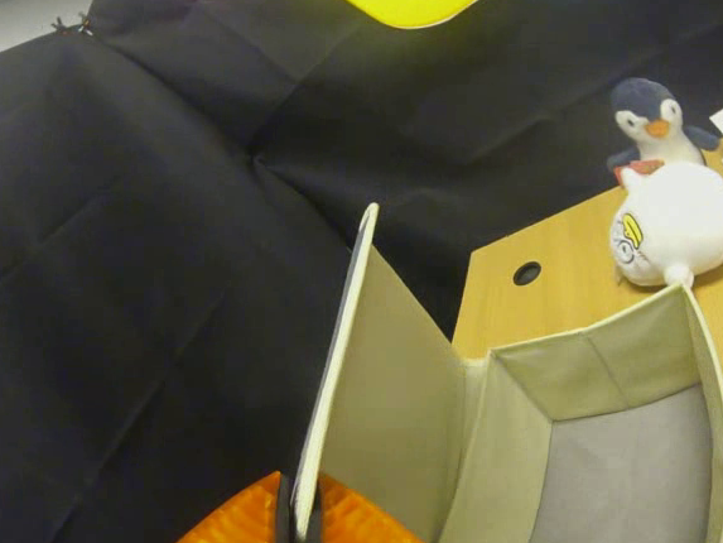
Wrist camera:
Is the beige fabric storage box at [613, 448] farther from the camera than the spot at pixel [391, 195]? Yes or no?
no
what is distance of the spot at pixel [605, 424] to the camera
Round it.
35 cm
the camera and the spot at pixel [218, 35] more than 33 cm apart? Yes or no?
yes
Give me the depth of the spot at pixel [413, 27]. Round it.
63 cm
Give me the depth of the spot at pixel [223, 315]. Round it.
79 cm
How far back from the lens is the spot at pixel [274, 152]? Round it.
94 cm
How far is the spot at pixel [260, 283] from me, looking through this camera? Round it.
86 cm
